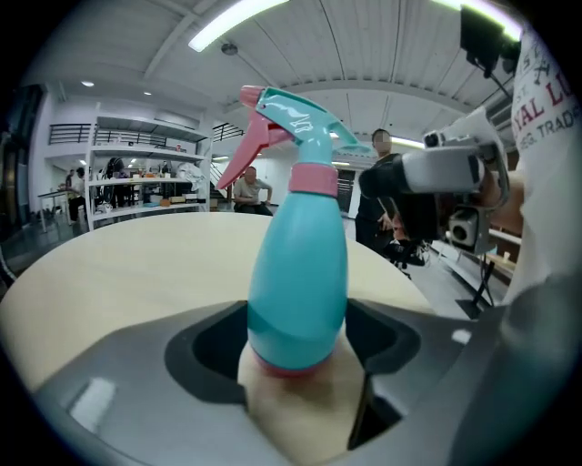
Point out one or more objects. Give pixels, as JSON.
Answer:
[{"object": "pink collar", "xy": [313, 177]}]

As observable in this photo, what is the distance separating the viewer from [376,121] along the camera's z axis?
2.34 metres

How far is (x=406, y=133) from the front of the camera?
2385mm

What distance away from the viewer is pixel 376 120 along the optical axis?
7.619ft

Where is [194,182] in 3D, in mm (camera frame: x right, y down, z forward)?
(-1689, -848, 1949)

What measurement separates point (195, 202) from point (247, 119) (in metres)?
2.79

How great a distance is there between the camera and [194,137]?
192.4cm

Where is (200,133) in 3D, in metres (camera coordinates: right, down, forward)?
(-1.643, -1.747, 1.823)

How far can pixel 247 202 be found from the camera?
7.319 feet

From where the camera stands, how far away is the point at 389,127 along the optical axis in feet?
7.96

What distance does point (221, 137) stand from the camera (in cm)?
514.0

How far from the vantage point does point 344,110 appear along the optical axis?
7.486ft
